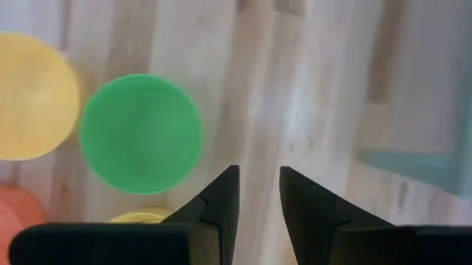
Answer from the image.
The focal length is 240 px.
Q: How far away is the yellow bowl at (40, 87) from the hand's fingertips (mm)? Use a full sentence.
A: The gap between the jaw tips and the yellow bowl at (40, 87) is about 286 mm.
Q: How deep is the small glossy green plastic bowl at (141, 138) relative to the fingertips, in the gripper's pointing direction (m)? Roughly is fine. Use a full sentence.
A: The fingertips would draw level with the small glossy green plastic bowl at (141, 138) after a forward move of 0.16 m.
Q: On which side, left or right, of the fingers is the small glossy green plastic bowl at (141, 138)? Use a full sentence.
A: In this image, the small glossy green plastic bowl at (141, 138) sits on the gripper's left.
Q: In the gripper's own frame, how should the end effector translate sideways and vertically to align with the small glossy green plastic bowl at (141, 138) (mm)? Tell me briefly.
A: Shift 123 mm left and 46 mm down.
